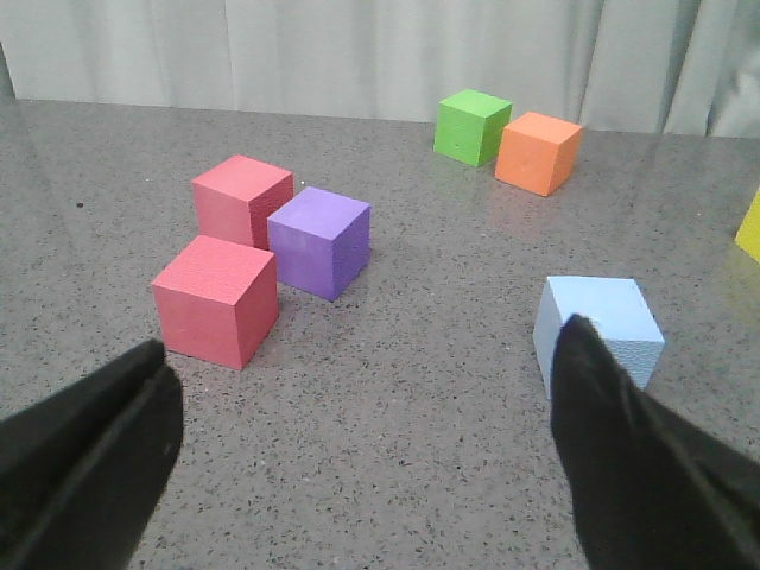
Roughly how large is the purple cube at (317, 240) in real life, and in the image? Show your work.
Physical span ≈ 8.2 cm
Endpoints: (303, 289), (332, 192)
Span in the image = √((332 - 303)² + (289 - 192)²) = 101 px
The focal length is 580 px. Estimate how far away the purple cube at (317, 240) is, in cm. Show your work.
Distance from the camera = focal length × physical span / span in the image = 580 × 8.2 / 101 = 47.1 cm
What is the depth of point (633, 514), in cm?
8.1
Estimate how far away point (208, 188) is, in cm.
48.0
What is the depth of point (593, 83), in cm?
71.0
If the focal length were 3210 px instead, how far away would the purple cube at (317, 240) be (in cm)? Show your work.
Distance from the camera = focal length × physical span / span in the image = 3210 × 8.2 / 101 = 260.6 cm
